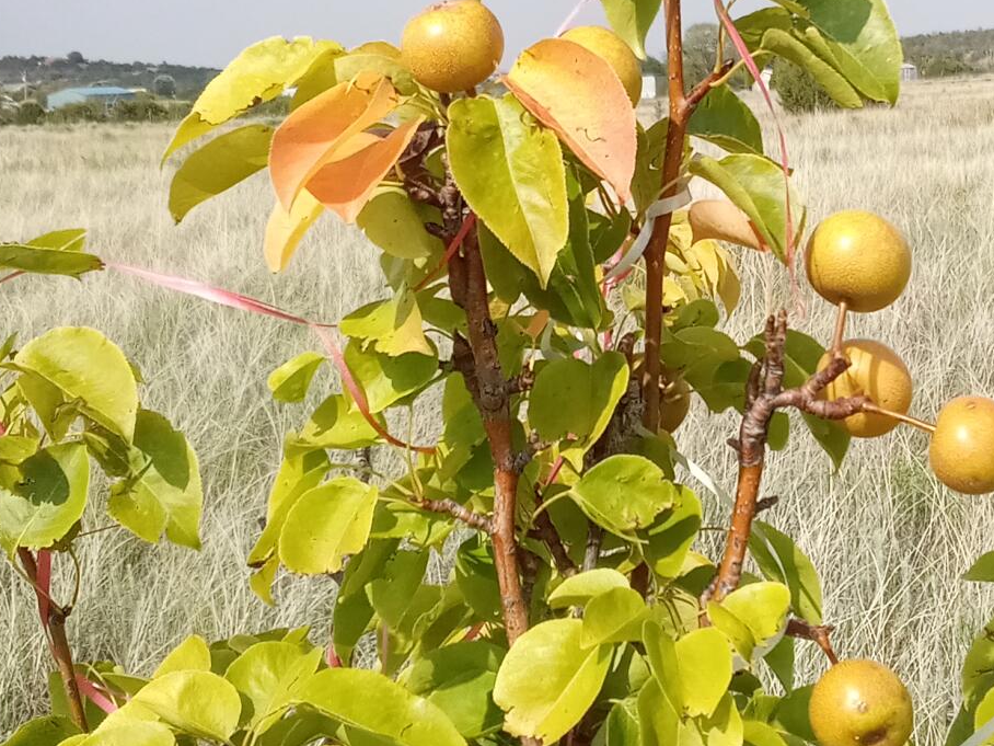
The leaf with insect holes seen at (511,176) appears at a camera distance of 26.1 in.
